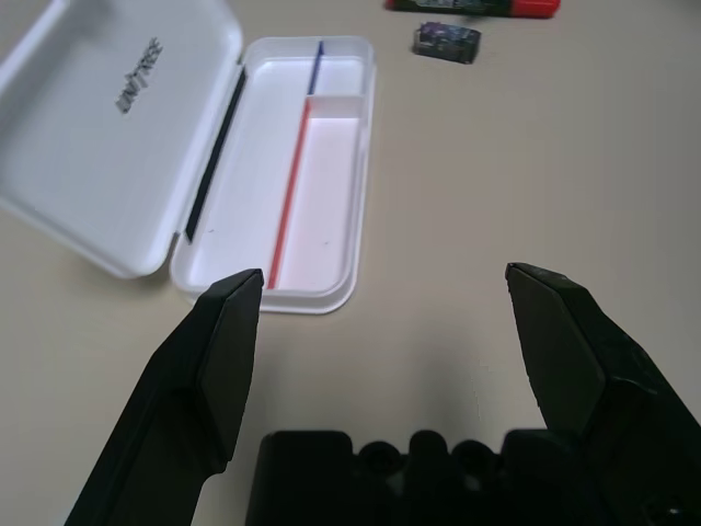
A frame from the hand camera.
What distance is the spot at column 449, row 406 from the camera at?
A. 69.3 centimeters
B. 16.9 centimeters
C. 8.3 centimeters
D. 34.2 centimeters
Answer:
B
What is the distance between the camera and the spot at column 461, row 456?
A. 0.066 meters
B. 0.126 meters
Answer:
A
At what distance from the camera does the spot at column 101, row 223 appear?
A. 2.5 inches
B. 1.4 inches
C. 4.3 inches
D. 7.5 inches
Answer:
D
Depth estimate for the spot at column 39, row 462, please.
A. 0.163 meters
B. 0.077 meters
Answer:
A
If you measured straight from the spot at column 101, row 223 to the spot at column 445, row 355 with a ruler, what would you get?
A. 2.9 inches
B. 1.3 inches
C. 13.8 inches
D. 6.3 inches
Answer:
D
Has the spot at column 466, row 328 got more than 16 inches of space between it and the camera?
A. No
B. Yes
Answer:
A
